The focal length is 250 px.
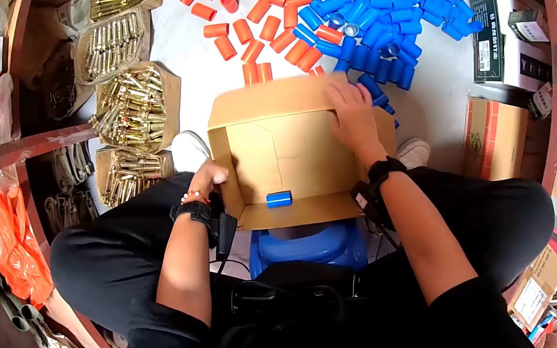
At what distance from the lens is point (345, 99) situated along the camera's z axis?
0.381m

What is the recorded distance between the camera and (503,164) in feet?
1.375

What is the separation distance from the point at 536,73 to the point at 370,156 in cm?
53.6

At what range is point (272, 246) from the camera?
1.592ft

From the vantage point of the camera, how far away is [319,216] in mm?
496

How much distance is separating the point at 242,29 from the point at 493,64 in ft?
1.903

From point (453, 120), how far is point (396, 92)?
18.8 centimetres

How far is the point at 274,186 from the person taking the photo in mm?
566

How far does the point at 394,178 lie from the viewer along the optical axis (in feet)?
0.997

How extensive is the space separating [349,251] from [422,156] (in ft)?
0.899

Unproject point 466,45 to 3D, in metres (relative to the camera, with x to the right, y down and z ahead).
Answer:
(0.469, -0.330, 0.447)

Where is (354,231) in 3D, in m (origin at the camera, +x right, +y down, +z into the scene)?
(0.151, 0.119, 0.487)

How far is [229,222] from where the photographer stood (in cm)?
37.3

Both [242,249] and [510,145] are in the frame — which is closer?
[510,145]

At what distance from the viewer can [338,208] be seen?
0.508 meters

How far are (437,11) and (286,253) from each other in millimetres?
629

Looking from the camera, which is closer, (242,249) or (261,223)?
(261,223)

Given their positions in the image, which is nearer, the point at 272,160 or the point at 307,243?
the point at 307,243

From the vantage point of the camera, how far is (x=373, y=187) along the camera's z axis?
33.1cm

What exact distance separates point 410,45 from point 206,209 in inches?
20.07

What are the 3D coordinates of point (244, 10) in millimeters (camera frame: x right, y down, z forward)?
(-85, -346, 456)
